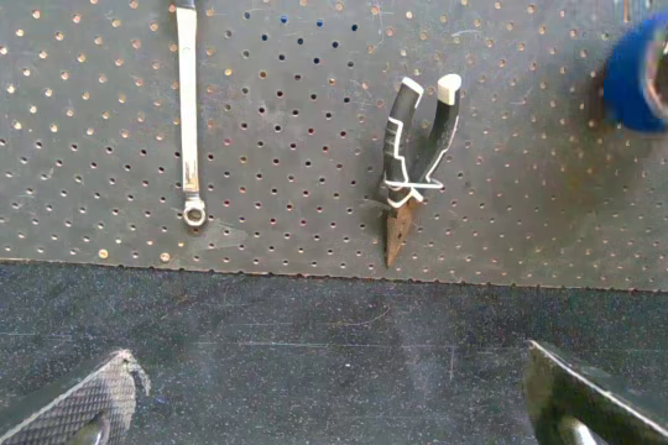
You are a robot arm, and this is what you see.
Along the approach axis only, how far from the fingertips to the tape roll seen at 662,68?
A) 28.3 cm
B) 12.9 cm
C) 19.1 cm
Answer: A) 28.3 cm
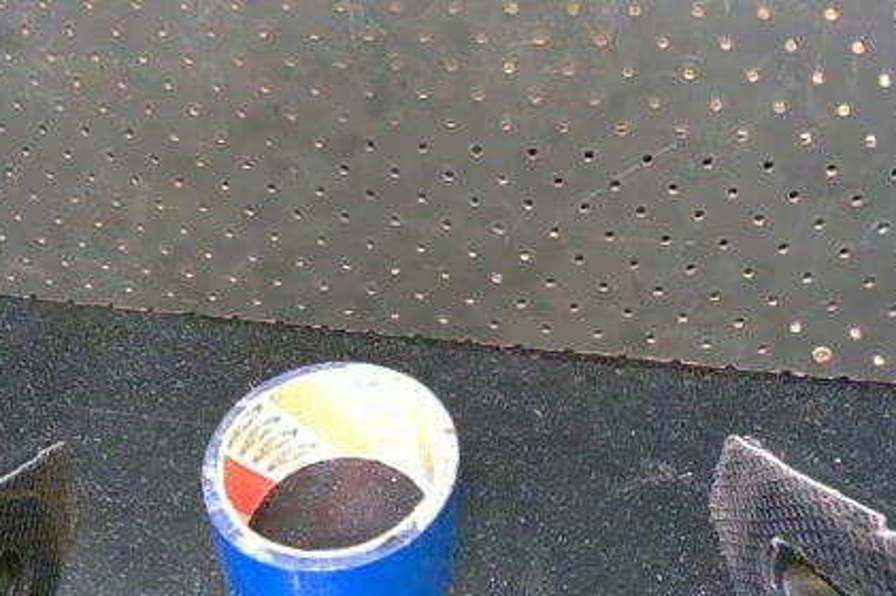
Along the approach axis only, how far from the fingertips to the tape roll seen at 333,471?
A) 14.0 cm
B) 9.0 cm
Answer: A) 14.0 cm
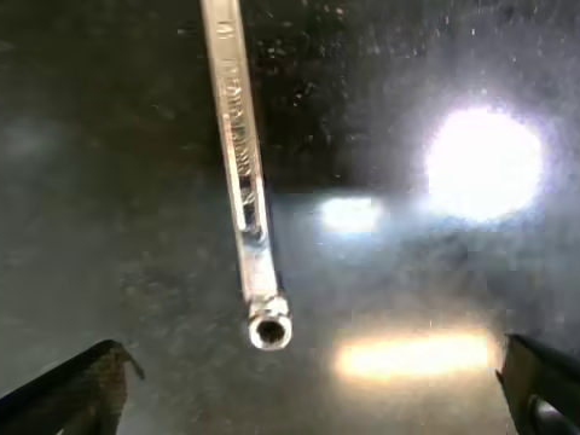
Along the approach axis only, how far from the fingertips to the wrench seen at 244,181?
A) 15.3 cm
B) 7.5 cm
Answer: B) 7.5 cm
